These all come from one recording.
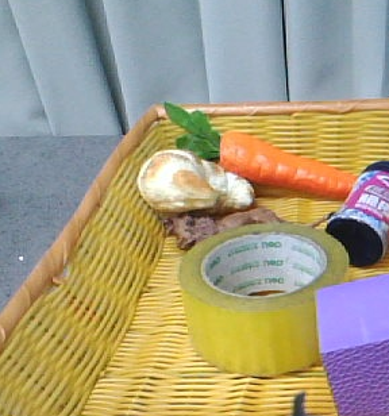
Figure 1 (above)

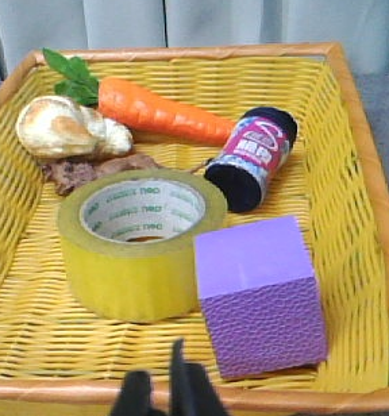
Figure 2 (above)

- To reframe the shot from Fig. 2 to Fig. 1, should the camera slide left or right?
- Left.
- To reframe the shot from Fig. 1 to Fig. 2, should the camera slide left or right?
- Right.
